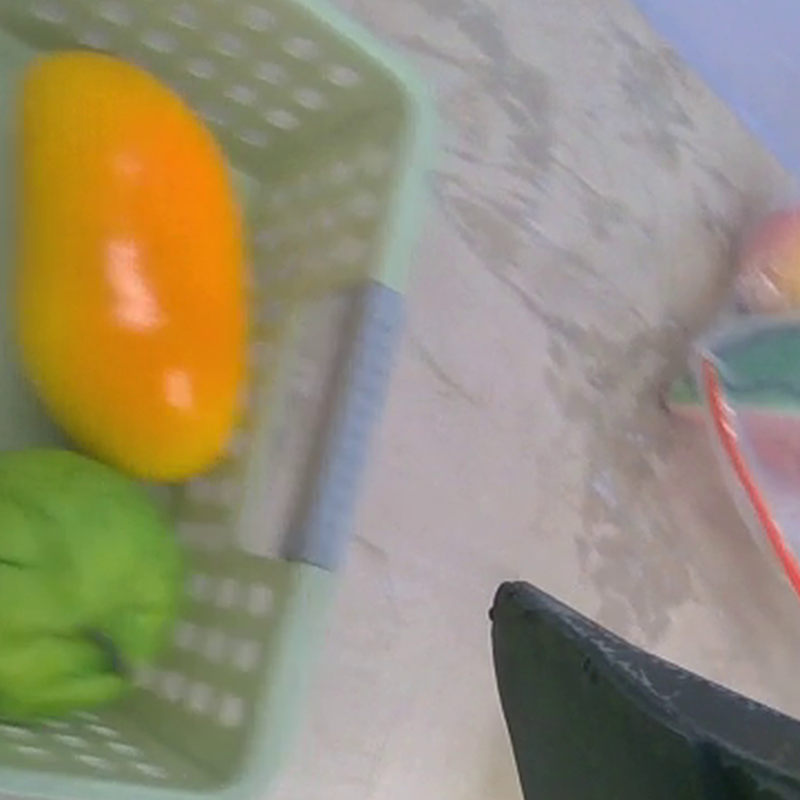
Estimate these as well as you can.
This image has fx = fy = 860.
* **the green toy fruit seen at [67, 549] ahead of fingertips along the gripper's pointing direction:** 1.6 inches
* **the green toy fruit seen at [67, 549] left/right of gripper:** left
